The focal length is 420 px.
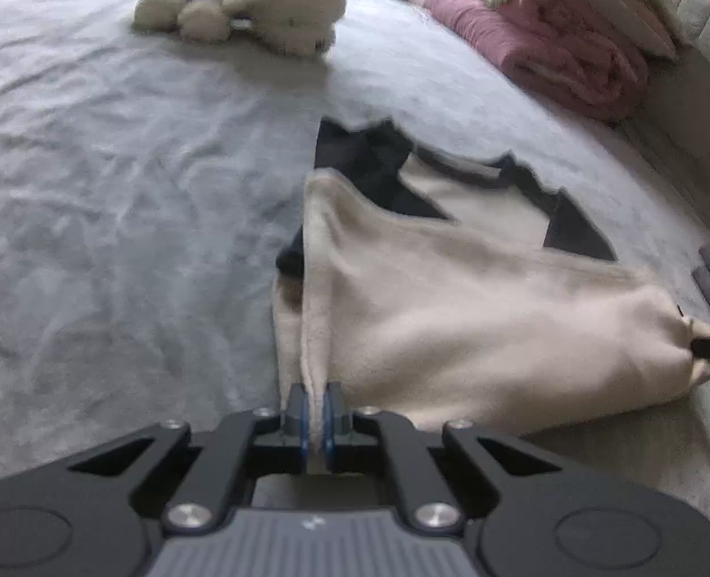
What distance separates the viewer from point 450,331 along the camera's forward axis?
200 mm

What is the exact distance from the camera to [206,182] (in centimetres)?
25.2

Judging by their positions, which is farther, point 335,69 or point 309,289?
point 335,69

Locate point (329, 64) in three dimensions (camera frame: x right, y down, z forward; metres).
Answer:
(-0.027, -0.290, 0.496)

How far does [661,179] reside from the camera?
86.8cm

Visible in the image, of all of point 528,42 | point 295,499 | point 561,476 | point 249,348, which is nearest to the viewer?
point 561,476

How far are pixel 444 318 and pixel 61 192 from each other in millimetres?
230

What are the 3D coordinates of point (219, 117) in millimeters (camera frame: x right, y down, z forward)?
(-109, -141, 315)

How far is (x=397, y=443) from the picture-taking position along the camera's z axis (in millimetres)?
87

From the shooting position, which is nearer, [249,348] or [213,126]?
[249,348]

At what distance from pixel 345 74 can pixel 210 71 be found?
18.3 cm

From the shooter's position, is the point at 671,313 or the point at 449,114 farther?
the point at 449,114

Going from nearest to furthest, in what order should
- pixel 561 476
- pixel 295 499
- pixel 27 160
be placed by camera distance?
pixel 561 476
pixel 295 499
pixel 27 160

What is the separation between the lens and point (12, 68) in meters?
0.275

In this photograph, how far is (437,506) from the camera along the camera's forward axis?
63 mm

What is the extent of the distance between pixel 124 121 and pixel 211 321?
197 millimetres

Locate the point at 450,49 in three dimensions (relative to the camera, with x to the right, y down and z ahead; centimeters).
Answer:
(24.2, -57.0, 88.5)

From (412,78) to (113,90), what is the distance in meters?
0.434

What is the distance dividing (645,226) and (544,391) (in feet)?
1.837

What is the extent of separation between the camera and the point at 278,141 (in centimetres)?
31.9

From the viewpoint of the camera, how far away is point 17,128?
0.223m

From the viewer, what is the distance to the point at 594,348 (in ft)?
0.709

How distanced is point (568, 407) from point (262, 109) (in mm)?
330
